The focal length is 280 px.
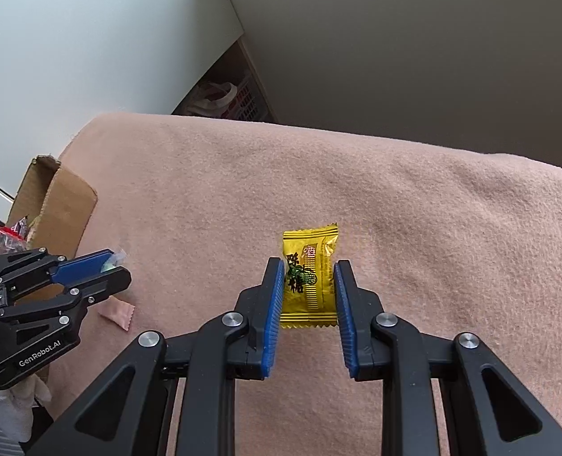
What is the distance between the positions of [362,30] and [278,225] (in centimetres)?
49.7

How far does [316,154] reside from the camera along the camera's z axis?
186 mm

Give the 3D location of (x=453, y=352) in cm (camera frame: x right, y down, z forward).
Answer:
(5.0, 4.0, 6.5)

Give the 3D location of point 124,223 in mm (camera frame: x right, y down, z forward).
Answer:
(-148, 0, 229)

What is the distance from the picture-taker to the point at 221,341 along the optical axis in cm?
7.3

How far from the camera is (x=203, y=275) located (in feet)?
0.594

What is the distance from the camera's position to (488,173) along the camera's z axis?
13.6cm

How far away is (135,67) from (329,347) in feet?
1.746

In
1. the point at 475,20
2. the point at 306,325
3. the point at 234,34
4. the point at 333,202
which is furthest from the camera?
the point at 234,34

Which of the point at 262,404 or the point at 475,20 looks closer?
the point at 262,404

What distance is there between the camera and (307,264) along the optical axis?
119mm

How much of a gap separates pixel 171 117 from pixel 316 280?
25.5 cm

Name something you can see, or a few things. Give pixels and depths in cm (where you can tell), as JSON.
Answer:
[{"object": "clear candy", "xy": [116, 257]}, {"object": "yellow wrapped candy", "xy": [309, 272], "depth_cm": 11.8}]

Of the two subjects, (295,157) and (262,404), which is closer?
(262,404)

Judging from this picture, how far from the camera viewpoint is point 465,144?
1.843 feet

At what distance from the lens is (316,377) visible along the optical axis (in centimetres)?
13.5

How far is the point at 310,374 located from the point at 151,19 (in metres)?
0.584

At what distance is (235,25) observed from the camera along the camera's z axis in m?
0.540
